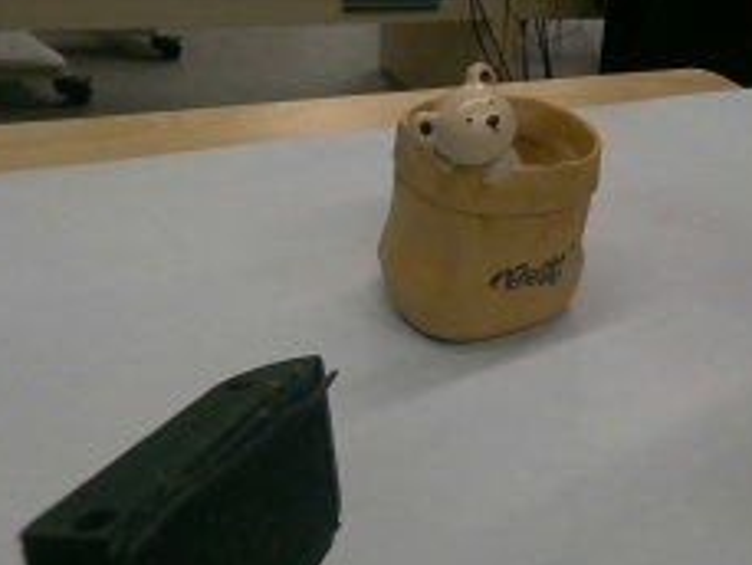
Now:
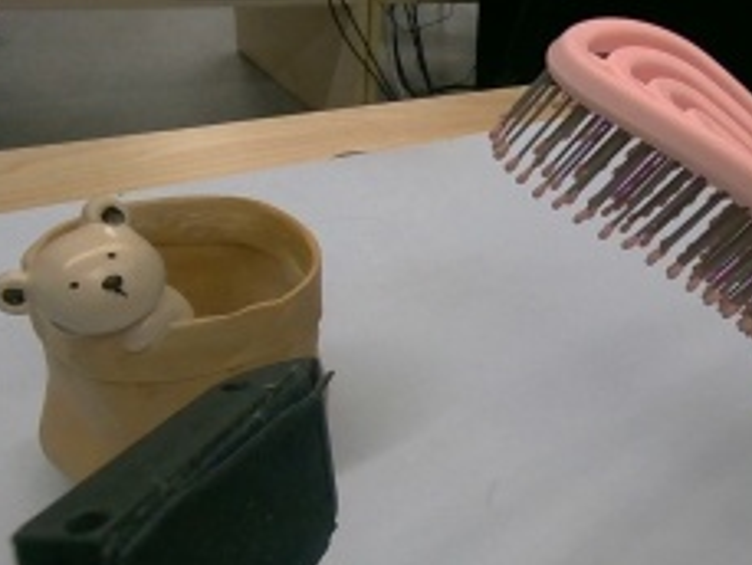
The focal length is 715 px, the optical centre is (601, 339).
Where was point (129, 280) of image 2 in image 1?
[501, 121]
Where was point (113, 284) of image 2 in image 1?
[492, 121]
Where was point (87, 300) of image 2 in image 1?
[473, 133]
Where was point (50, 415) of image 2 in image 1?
[394, 254]
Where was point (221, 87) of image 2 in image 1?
hidden
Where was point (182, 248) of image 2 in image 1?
hidden
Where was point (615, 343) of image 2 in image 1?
out of view
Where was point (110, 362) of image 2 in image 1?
[466, 195]
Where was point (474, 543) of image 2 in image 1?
[704, 389]
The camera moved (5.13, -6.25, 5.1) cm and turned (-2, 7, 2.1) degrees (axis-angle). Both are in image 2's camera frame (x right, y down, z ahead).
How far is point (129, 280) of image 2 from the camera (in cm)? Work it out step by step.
In image 1: (501, 121)
Lens distortion: small
Corrected for the turn = (501, 121) rotated by (2, -7, -2.1) degrees = (399, 93)
Disparity in x = 399 - 129 = 270 px
Pixels from centre = 399 - 601 = -202 px
Depth = (focal length × move right - pixels from centre × move ahead) / disparity = (715 × 5.13 - (-202) × 5.1) / 270 = (3667.95 - (-1030.2)) / 270 = 4698.15 / 270 = 17.4 cm
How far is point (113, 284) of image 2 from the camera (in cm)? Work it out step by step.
In image 1: (492, 121)
Lens distortion: small
Corrected for the turn = (492, 121) rotated by (2, -7, -2.1) degrees = (390, 93)
Disparity in x = 390 - 113 = 277 px
Pixels from centre = 390 - 601 = -211 px
Depth = (focal length × move right - pixels from centre × move ahead) / disparity = (715 × 5.13 - (-211) × 5.1) / 277 = (3667.95 - (-1076.1)) / 277 = 4744.05 / 277 = 17.1 cm
